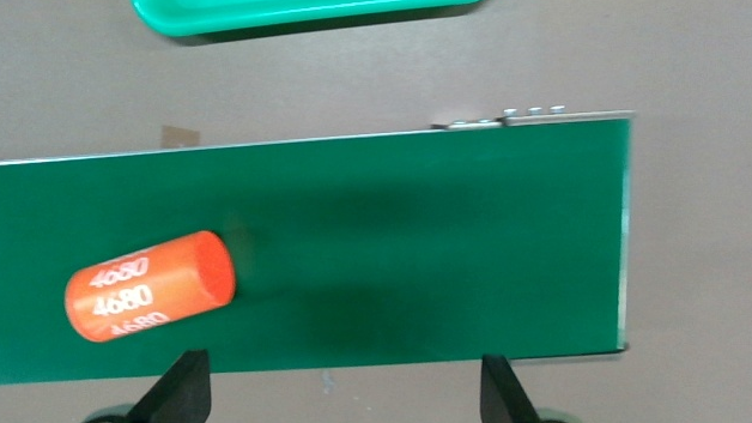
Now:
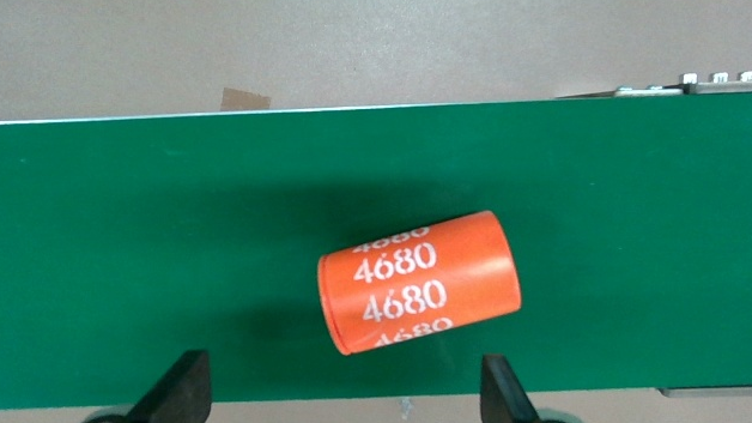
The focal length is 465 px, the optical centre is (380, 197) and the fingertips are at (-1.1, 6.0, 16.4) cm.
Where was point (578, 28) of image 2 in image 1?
[446, 67]
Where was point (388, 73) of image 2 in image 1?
[294, 109]
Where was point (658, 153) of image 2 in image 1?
[485, 172]
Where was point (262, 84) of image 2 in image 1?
[193, 121]
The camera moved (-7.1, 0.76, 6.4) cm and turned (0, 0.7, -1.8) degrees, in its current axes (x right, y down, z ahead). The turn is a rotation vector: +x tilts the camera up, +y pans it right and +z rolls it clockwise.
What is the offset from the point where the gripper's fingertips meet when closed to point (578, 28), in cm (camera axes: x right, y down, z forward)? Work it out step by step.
Match in image 1: (446, 67)
Lens distortion: small
Without the rotation = (446, 67) rotated by (0, -0.7, 1.8) degrees = (444, 69)
Shift in x = 444 − 578 = -134 px
Pixels from centre = 444 − 380 = 64 px
Depth = (focal length × move right − pixels from centre × move ahead) / shift = (465 × (-7.1) − 64 × 6.4) / (-134) = (-3301.5 − 409.6) / (-134) = -3711.1 / (-134) = 27.7 cm
Right of the camera ≈ 12.0 cm
Down from the camera ≈ -10.2 cm
From the fingertips = (right, down, depth) − fingertips = (12.0, -10.2, 27.7) − (-1.1, 6.0, 16.4) = (13.1, -16.2, 11.3) cm
Between the fingers? no
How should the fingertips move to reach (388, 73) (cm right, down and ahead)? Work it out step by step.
Match in image 1: (294, 109)
Lens distortion: small
Without the rotation = (294, 109) rotated by (0, -0.7, 1.8) degrees = (291, 106)
Shift in x = 291 − 388 = -97 px
Pixels from centre = 291 − 380 = -89 px
Depth = (focal length × move right − pixels from centre × move ahead) / shift = (465 × (-7.1) − (-89) × 6.4) / (-97) = (-3301.5 − (-569.6)) / (-97) = -2731.9 / (-97) = 28.2 cm
Right of the camera = (x − centre x) × depth / focal length = (388 − 380) × 28.2 / 465 = 0.5 cm
Down from the camera = (y − centre y) × depth / focal length = (73 − 197) × 28.2 / 465 = -7.5 cm
From the fingertips = (right, down, depth) − fingertips = (0.5, -7.5, 28.2) − (-1.1, 6.0, 16.4) = (1.6, -13.5, 11.8) cm
Between the fingers? no
